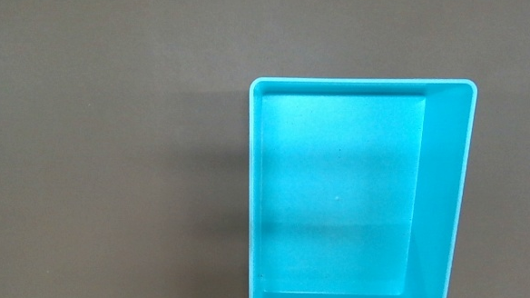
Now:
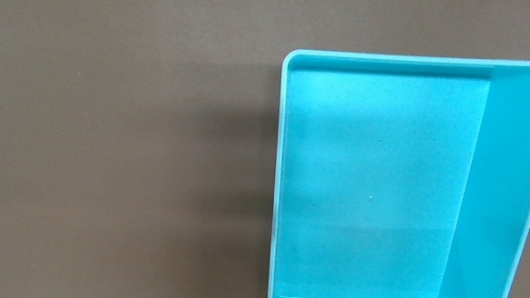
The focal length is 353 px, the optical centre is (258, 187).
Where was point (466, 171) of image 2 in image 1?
[415, 172]
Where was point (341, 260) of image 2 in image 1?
[316, 256]
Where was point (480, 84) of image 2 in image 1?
[418, 100]
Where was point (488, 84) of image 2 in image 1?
[424, 99]
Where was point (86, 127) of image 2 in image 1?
[94, 148]
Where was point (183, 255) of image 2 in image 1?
[178, 257]
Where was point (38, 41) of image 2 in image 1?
[56, 80]
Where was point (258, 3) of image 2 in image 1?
[233, 43]
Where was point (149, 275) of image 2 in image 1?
[148, 277]
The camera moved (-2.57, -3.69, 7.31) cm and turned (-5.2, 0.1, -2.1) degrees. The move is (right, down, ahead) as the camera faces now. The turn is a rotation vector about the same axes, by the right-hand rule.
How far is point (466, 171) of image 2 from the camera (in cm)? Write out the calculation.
Match in image 1: (415, 172)
Lens distortion: small
With the camera's turn undone = (415, 172) rotated by (5.2, -0.1, 2.1) degrees = (416, 146)
Shift in x = 416 - 466 = -50 px
Pixels from centre = 416 - 258 = 158 px
Depth = (focal length * move right - pixels from centre * move ahead) / shift = (353 * (-2.57) - 158 * 7.31) / (-50) = (-907.21 - 1154.98) / (-50) = -2062.19 / (-50) = 41.2 cm
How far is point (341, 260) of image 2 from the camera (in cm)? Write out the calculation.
Match in image 1: (316, 256)
Lens distortion: small
With the camera's turn undone = (316, 256) rotated by (5.2, -0.1, 2.1) degrees = (313, 225)
Shift in y = 225 - 260 = -35 px
Pixels from centre = 225 - 187 = 38 px
Depth = (focal length * move down - pixels from centre * move ahead) / shift = (353 * (-3.69) - 38 * 7.31) / (-35) = (-1302.57 - 277.78) / (-35) = -1580.35 / (-35) = 45.2 cm
